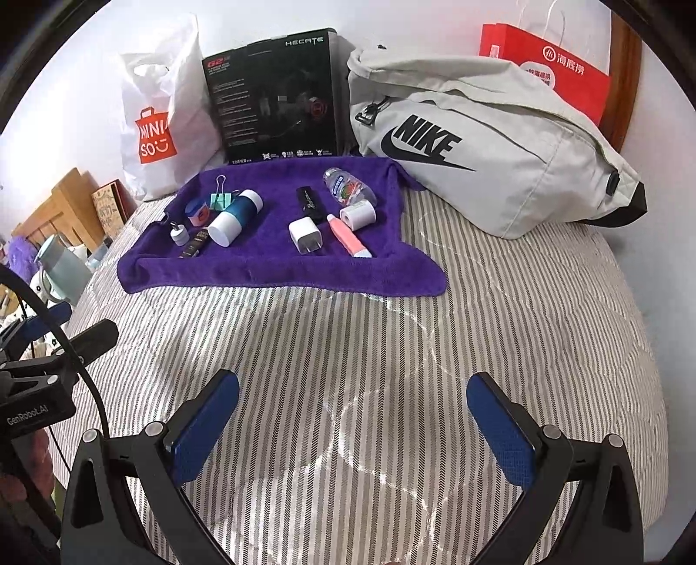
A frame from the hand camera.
### what's the real distance pixel 271,247 to pixel 161,227
Around 18.0 cm.

### Depth order question: does pixel 161,227 come after pixel 133,337 going away from the camera? Answer yes or no.
Yes.

### Checking: how far is pixel 446,260 from my camera right now?
Around 27.7 cm.

